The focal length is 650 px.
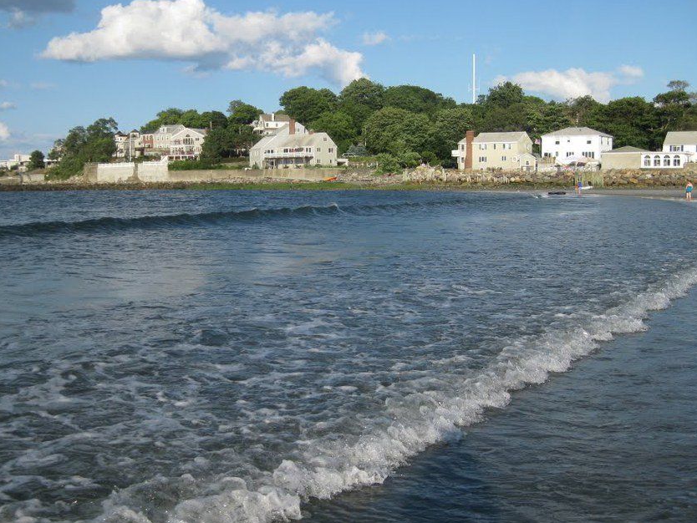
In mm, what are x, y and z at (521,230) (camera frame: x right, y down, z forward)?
(7536, -1367, 28844)

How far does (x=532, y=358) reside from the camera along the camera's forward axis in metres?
7.93

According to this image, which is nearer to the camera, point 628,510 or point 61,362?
point 628,510

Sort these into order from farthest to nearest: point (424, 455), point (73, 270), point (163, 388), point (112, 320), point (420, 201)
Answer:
point (420, 201) > point (73, 270) > point (112, 320) > point (163, 388) > point (424, 455)

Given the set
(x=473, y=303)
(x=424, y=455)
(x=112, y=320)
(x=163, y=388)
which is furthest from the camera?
(x=473, y=303)

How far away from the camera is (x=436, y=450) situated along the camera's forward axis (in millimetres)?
5435

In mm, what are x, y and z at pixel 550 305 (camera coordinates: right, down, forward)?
(3484, 760, 11411)

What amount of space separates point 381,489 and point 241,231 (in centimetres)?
2433

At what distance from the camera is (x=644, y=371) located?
7630 millimetres

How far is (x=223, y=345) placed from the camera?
27.8 ft

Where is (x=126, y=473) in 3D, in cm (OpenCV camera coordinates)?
(-161, 154, 469)

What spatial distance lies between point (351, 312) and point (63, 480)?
21.5 ft

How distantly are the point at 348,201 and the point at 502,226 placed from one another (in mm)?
28028

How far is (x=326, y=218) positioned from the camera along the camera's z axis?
122 feet

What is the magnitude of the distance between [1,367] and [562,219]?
109 ft

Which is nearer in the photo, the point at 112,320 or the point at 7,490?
the point at 7,490

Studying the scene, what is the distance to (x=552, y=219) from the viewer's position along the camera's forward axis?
3665 cm

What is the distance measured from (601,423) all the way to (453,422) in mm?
1318

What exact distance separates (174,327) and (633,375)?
604 cm

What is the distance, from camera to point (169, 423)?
5.68 m

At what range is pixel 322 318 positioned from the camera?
1021 centimetres

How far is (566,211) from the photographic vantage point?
43692 millimetres
